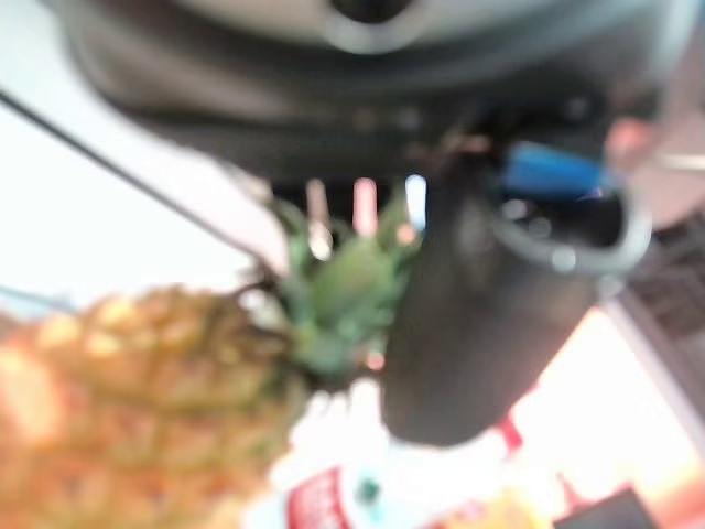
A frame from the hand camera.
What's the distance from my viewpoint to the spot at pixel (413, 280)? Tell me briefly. Depth: 6.2 cm.
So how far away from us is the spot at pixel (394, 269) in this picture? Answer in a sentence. That's 10.0 cm.
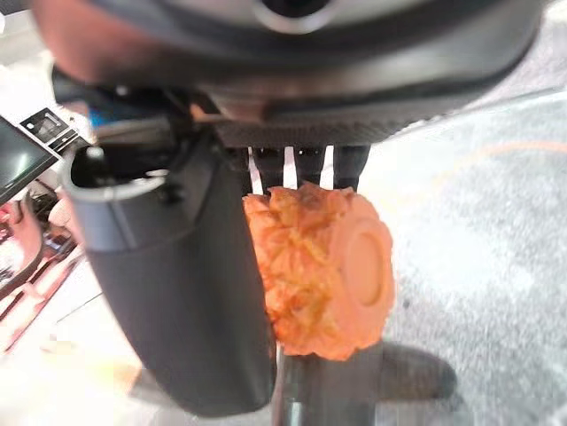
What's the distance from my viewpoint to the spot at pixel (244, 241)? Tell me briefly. Depth: 6.1 cm.
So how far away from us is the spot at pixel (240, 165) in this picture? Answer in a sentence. That's 10.7 cm.
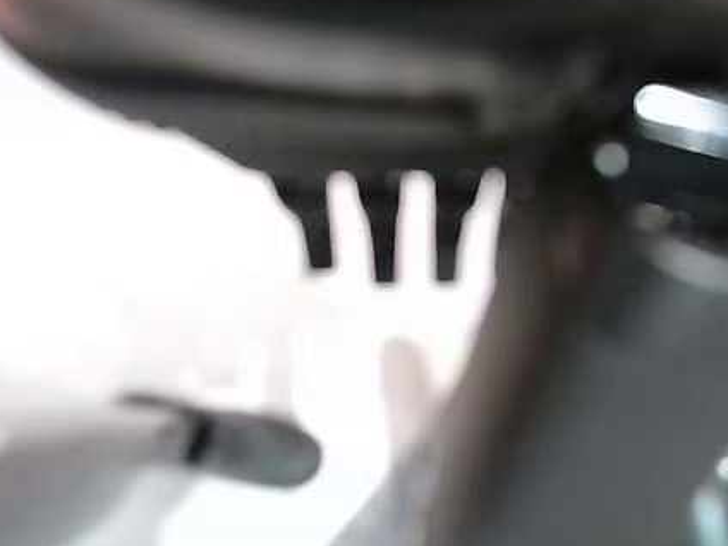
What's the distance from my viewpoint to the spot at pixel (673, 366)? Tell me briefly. Depth: 4.4 cm.
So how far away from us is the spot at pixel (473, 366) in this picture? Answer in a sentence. That's 6.9 cm.
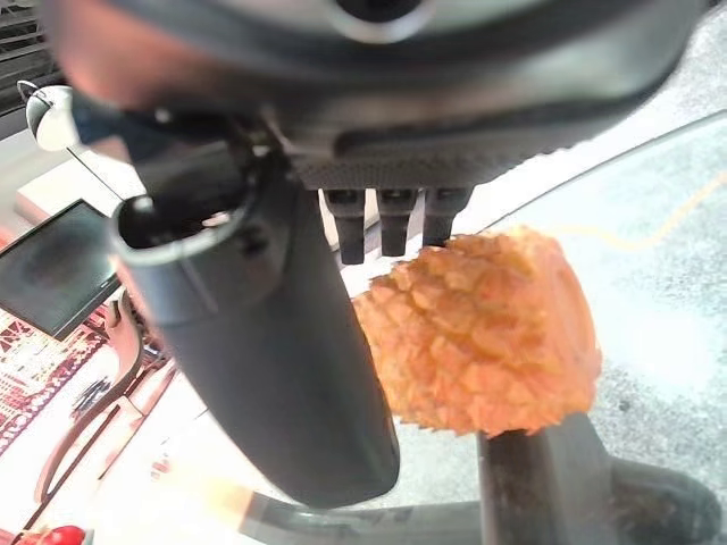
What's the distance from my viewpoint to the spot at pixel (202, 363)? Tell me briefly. Depth: 5.4 cm.
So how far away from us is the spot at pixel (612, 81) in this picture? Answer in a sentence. That's 4.6 cm.
